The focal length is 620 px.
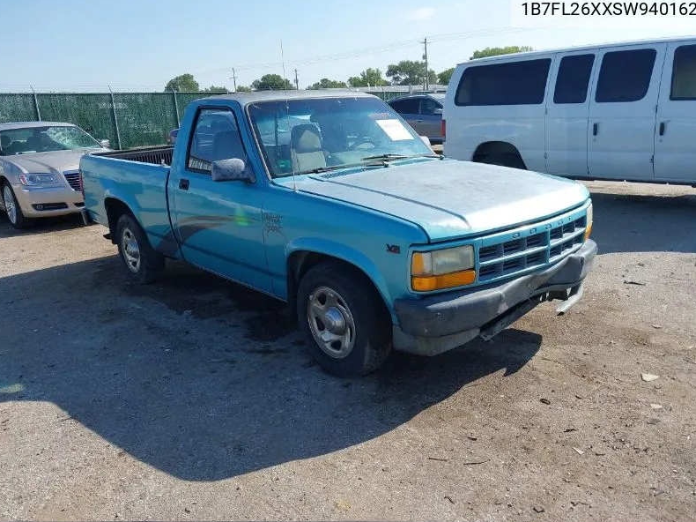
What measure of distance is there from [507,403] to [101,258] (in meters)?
5.81

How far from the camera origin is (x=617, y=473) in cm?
303

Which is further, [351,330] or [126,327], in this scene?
[126,327]

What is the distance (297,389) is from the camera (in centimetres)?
405

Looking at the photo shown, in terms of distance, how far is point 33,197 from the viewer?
924cm

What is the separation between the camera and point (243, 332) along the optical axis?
5070 millimetres

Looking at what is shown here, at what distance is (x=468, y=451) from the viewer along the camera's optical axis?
3272 millimetres

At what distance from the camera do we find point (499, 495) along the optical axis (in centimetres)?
292

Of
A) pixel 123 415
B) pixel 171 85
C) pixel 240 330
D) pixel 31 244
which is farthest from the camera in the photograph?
pixel 171 85

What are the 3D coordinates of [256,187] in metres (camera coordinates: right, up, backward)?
(-0.65, 0.53, -4.46)

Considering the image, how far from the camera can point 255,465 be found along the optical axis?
3253 mm

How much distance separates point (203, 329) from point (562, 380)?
2.86 m

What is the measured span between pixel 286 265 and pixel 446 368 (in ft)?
4.25

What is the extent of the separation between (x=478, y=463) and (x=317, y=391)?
121cm

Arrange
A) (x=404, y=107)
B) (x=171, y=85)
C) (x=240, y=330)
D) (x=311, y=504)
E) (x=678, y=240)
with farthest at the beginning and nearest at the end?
(x=171, y=85), (x=404, y=107), (x=678, y=240), (x=240, y=330), (x=311, y=504)

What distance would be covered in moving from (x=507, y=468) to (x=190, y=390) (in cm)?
211

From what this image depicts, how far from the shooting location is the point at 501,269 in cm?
367

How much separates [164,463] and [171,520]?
1.65 feet

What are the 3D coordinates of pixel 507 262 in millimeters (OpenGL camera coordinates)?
(954, -8, -3720)

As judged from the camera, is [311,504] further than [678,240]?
No

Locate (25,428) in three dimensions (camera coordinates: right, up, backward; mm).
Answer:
(-1951, -1017, -3761)

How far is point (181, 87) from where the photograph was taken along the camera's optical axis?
84.6ft

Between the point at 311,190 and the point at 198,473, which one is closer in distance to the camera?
the point at 198,473
